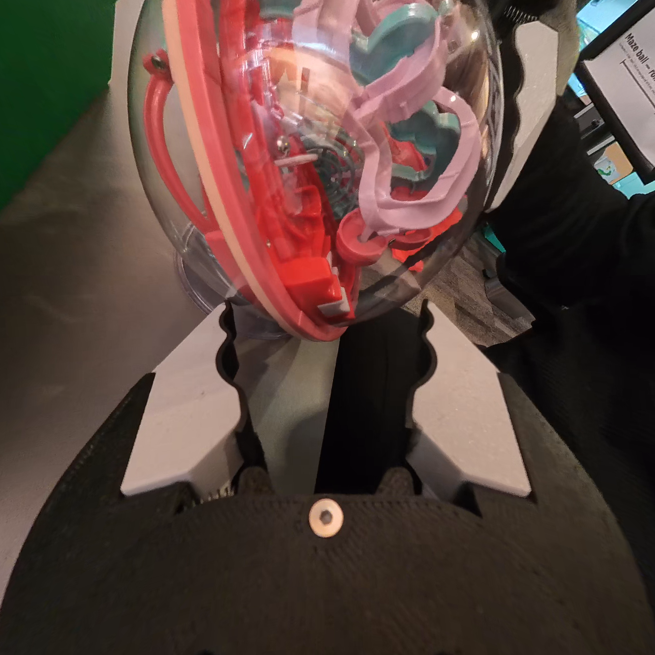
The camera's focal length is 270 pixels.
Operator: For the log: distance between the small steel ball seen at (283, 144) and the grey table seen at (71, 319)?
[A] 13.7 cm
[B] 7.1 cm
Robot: A
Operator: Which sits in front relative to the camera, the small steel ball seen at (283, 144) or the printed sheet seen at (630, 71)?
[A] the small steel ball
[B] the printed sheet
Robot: A
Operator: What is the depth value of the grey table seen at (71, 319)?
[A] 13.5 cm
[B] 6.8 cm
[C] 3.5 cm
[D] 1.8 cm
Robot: A
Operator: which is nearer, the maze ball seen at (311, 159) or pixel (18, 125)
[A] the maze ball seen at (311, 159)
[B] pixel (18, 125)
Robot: A
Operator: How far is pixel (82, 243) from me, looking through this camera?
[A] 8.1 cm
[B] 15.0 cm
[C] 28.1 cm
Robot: B
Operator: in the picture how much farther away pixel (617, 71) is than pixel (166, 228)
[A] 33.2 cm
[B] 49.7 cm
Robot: A
